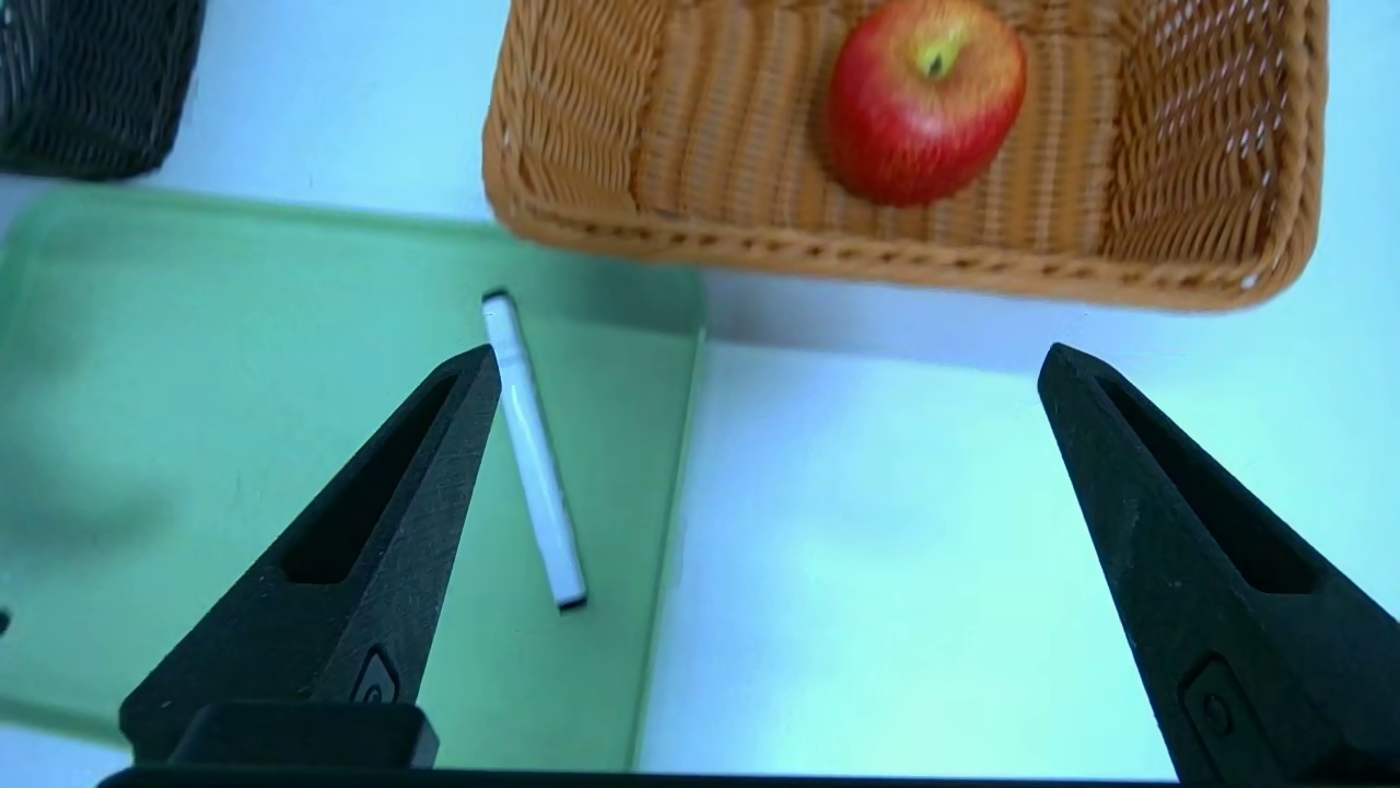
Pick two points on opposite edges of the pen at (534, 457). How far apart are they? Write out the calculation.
Real size ≈ 15.0 cm
Edge pixels: (492, 294), (573, 607)
Size in pixels = √((573 - 492)² + (607 - 294)²) = 323 px
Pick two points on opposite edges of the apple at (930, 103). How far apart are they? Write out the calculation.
Real size ≈ 7.4 cm
Edge pixels: (827, 103), (1022, 103)
Size in pixels = 1022 - 827 = 195 px
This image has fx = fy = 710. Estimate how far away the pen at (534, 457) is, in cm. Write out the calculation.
Distance = focal length · real size / size in pixels = 710 · 15.0 / 323 = 33.0 cm
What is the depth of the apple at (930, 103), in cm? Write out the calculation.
Distance = focal length · real size / size in pixels = 710 · 7.4 / 195 = 26.9 cm
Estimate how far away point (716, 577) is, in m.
0.318
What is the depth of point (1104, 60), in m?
0.328
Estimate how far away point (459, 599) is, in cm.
32.7
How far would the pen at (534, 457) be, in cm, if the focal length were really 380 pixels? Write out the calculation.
Distance = focal length · real size / size in pixels = 380 · 15.0 / 323 = 17.6 cm
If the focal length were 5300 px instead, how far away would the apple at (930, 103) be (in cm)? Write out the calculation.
Distance = focal length · real size / size in pixels = 5300 · 7.4 / 195 = 201.1 cm
